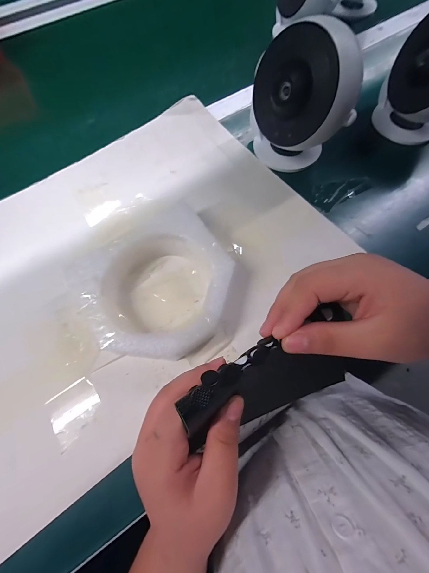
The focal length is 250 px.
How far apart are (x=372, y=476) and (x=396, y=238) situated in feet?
0.813

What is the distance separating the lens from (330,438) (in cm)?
21.5

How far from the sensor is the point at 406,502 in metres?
0.163

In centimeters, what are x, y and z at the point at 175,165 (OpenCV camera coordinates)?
(-5.4, -16.7, 34.7)

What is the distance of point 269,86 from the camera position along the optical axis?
0.908 feet

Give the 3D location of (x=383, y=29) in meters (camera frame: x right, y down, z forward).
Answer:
(0.305, -0.463, 0.453)

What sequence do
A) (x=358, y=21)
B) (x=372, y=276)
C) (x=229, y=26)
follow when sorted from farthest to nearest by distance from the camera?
(x=358, y=21), (x=229, y=26), (x=372, y=276)

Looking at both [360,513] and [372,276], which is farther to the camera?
[360,513]

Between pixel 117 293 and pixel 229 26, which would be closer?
pixel 117 293

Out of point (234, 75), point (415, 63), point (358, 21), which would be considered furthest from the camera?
point (358, 21)

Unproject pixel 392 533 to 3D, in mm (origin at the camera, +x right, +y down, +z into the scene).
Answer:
(108, 149, 152)

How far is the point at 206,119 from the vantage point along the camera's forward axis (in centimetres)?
36.9

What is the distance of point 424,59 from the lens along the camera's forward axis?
0.287 metres

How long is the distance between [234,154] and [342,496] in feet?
1.238

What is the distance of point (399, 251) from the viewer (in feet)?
0.956

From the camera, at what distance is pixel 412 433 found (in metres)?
0.204

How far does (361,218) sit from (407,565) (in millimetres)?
306

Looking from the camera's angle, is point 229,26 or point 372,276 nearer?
point 372,276

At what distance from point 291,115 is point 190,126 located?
0.500 ft

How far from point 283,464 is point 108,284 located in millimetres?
222

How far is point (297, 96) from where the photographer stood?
0.265m

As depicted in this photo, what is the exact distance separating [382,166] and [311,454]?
0.381m

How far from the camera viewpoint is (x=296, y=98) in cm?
26.6
